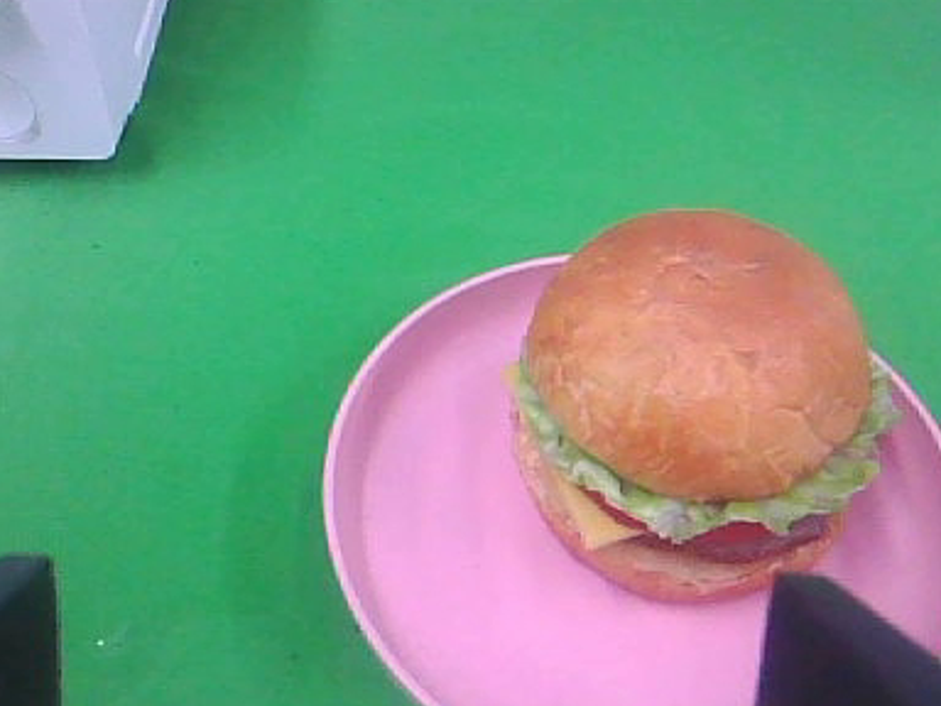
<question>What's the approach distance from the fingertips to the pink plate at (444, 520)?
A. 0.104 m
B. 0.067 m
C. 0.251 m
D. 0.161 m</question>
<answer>C</answer>
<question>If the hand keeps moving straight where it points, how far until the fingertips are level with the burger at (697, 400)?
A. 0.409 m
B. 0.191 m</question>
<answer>B</answer>
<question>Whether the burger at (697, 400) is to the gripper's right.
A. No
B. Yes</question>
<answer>B</answer>
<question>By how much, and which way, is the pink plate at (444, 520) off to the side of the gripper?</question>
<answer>0.012 m to the right</answer>
